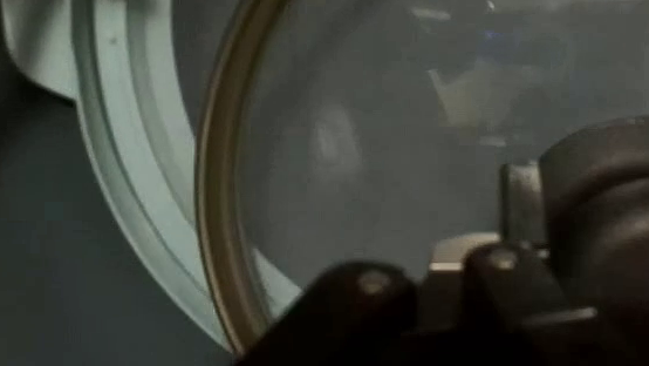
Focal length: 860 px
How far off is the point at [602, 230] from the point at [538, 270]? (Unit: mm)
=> 26 mm
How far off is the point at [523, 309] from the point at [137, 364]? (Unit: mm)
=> 145 mm
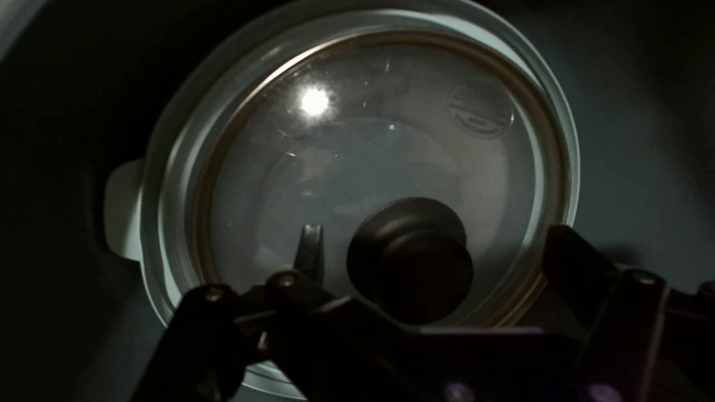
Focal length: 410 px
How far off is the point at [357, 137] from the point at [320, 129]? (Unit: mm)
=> 16 mm
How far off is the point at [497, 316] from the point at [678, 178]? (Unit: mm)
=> 126 mm
